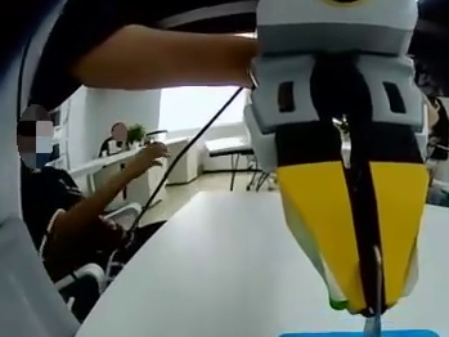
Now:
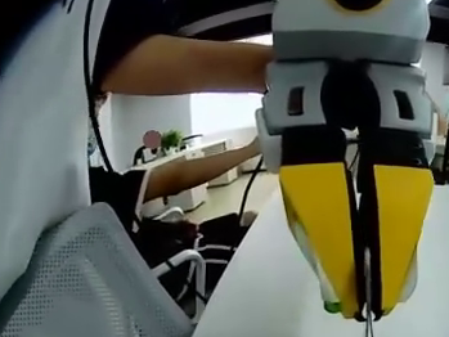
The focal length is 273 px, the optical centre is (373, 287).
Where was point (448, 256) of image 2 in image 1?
[313, 273]
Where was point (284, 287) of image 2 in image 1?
[148, 297]
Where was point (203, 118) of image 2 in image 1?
[169, 115]
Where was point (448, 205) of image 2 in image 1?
hidden
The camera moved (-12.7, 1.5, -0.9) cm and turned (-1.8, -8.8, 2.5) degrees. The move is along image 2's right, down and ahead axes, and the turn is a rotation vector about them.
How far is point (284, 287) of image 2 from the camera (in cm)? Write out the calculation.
Same point in image 1: (148, 297)
Lens distortion: too large to triangulate
Depth by eye ≈ 28.7 cm
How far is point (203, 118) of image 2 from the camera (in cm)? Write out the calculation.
Same point in image 1: (169, 115)
Lens distortion: too large to triangulate
Depth by eye ≈ 315.3 cm
